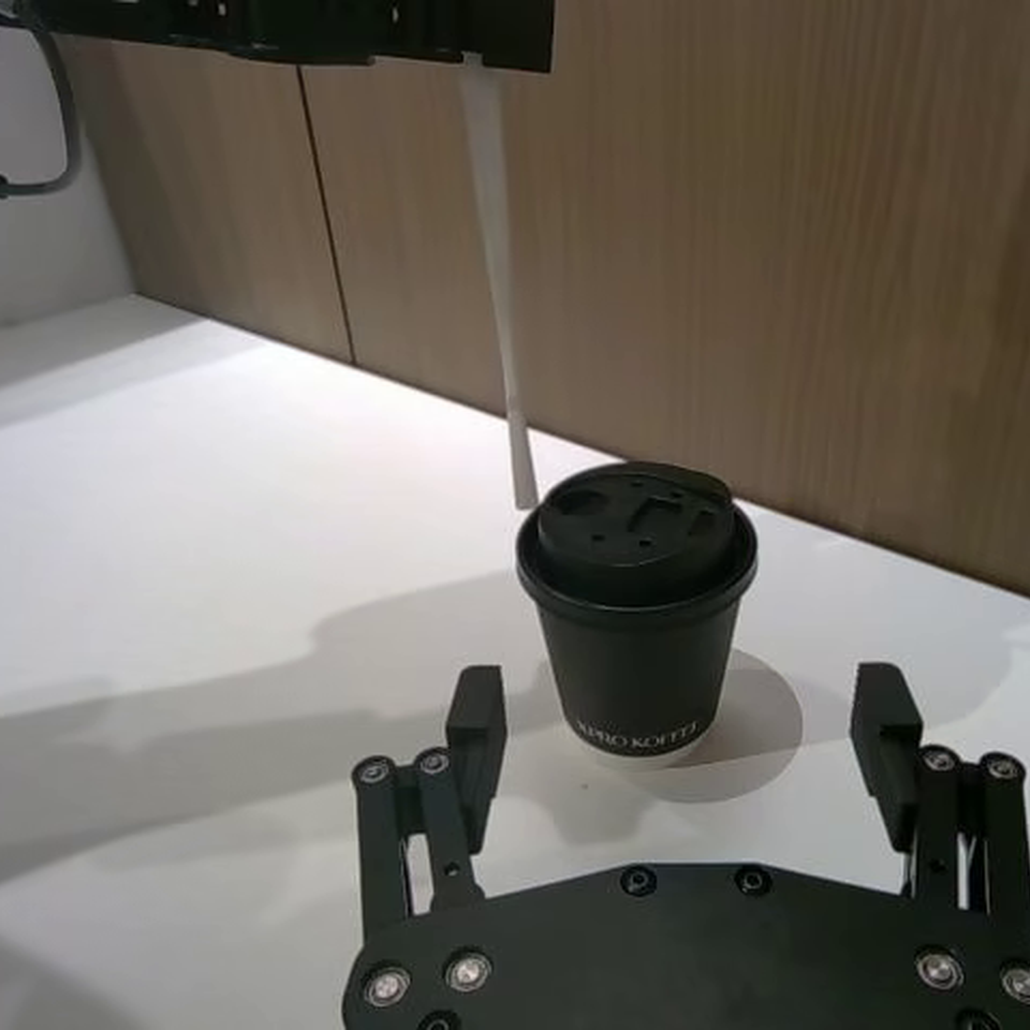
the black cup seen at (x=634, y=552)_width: 0.070 meters.
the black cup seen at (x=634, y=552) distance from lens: 0.289 meters.
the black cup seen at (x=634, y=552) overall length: 0.114 meters.
